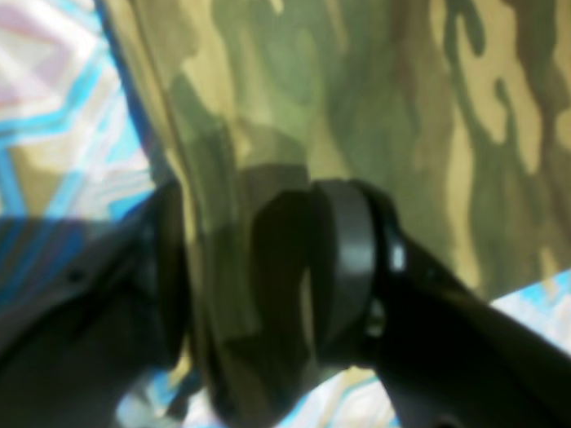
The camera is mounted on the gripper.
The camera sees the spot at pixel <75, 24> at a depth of 9 cm.
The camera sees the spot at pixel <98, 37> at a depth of 9 cm.
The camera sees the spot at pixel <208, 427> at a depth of 10 cm.
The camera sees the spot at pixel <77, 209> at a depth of 9 cm.
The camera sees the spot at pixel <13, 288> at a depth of 9 cm.
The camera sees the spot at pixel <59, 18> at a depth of 9 cm.
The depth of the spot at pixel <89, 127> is 9 cm.
